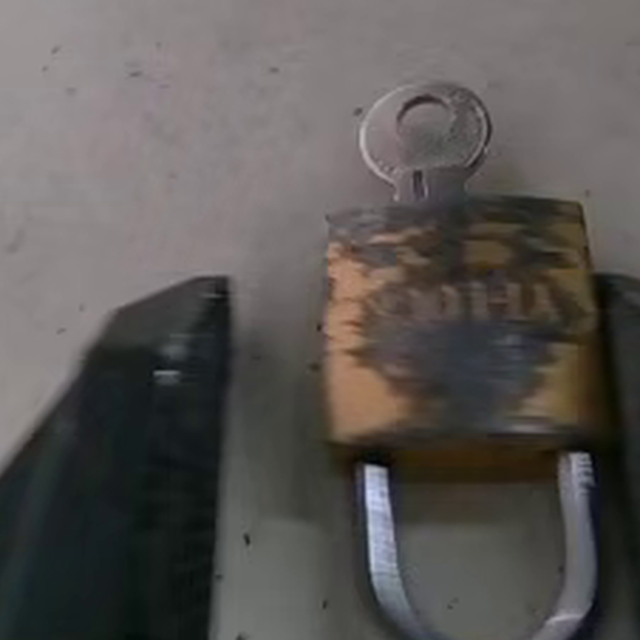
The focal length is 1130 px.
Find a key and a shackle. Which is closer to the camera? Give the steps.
Key: at (423, 143), depth ≈ 11.1 cm
Shackle: at (474, 579), depth ≈ 9.1 cm
Comparison: 9.1 < 11.1
Closer: shackle
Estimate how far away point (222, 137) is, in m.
0.115
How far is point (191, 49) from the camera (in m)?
0.121
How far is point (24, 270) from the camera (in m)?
0.108
